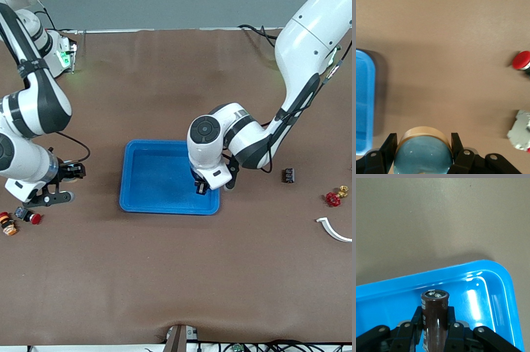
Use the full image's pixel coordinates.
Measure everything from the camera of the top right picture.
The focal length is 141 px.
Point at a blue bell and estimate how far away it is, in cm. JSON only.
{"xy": [424, 157], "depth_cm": 12.2}
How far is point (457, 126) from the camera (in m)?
0.34
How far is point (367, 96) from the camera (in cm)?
32.7
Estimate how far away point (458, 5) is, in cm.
25.9
